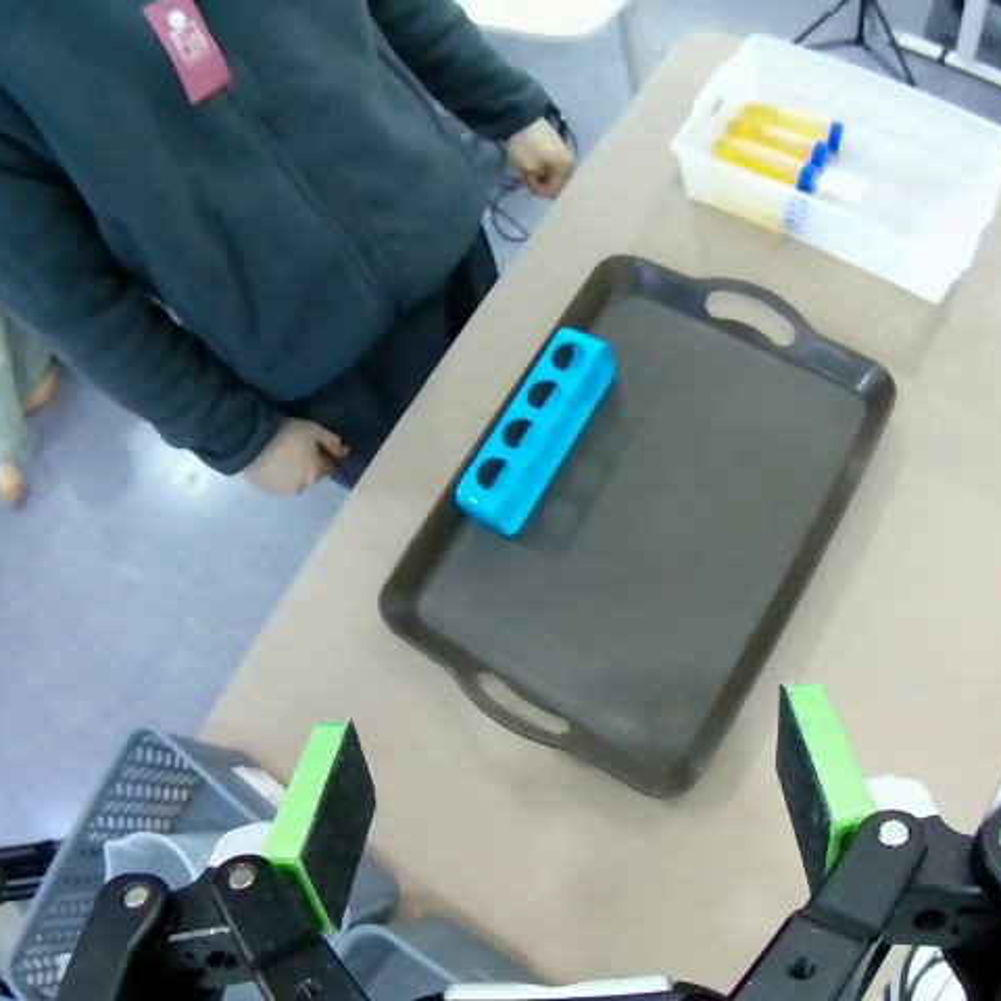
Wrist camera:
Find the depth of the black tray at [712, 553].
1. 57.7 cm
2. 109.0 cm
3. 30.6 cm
1

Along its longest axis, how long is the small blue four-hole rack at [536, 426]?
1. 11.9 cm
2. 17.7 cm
2

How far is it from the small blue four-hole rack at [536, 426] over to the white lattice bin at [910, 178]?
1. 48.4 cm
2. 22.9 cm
1

